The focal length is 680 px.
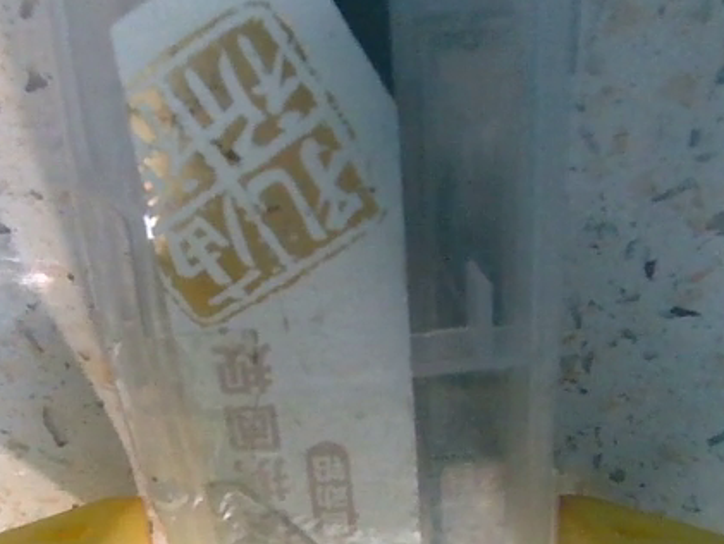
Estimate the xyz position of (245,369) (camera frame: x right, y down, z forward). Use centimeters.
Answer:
(-1.2, 1.0, 7.0)

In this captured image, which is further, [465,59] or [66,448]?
[66,448]

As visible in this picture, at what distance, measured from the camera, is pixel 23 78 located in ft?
0.232

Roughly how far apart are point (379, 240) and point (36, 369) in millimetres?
49

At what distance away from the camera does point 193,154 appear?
0.202 feet

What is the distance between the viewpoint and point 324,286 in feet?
0.219

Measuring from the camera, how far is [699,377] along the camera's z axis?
0.087m

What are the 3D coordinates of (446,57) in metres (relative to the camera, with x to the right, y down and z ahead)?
(0.008, -0.021, 0.066)

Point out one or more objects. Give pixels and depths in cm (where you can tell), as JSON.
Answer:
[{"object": "white gold-stamped label", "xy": [265, 190], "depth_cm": 6.2}, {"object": "clear plastic case", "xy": [489, 121]}]

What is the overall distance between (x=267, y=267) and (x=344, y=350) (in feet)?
0.040

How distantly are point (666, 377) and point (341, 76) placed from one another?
5.7 centimetres

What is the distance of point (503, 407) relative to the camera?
0.262 ft

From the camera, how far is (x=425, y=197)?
6.9 cm

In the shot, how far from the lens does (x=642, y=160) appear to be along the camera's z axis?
0.076 metres

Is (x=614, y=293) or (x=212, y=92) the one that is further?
(x=614, y=293)

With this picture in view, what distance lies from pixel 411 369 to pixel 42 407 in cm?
4.9

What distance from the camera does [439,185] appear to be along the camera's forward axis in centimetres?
6.9
